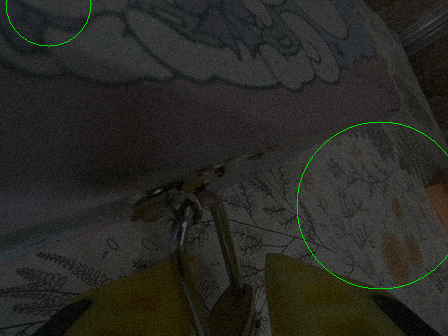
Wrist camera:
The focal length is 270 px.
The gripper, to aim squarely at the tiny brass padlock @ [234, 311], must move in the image down.
